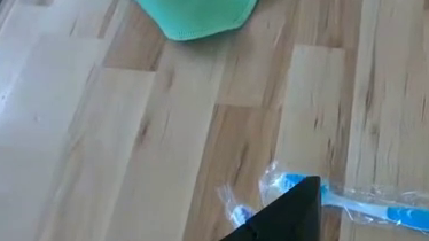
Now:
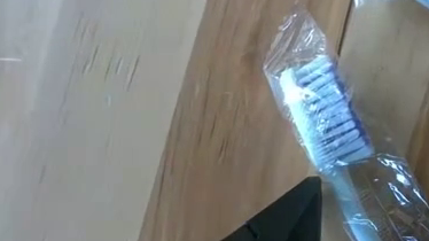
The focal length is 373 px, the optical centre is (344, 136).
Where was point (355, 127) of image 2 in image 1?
out of view
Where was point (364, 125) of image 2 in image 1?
out of view
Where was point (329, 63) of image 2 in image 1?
hidden
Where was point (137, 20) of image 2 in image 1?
[153, 233]
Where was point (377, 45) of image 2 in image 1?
hidden
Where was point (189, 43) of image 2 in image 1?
out of view
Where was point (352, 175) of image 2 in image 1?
out of view
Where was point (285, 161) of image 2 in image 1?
out of view
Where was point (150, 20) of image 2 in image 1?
[161, 232]
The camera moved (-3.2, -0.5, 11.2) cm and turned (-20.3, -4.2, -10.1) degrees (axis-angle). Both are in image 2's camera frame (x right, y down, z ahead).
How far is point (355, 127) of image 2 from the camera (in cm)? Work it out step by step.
In image 1: out of view, so can't triangulate
Depth by eye ≈ 10.6 cm
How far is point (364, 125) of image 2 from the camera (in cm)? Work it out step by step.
In image 1: out of view, so can't triangulate
Depth by eye ≈ 11.0 cm
